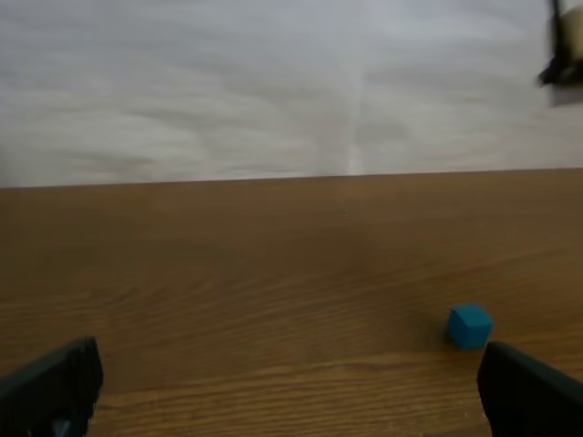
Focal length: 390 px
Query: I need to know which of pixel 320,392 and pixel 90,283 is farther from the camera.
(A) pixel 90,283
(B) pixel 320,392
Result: (A)
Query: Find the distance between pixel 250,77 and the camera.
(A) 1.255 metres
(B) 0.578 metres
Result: (B)
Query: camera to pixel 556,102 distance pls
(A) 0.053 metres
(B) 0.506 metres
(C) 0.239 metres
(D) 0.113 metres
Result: (C)
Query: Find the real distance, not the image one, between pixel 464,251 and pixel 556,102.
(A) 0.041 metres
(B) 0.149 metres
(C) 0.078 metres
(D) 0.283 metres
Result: (D)
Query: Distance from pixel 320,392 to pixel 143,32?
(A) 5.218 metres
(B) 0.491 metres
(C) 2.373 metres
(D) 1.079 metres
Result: (B)
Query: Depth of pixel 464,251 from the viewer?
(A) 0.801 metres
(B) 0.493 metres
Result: (B)
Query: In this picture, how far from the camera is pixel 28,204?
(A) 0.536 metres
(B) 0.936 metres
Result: (A)
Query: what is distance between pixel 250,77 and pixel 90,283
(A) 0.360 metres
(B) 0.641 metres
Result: (A)
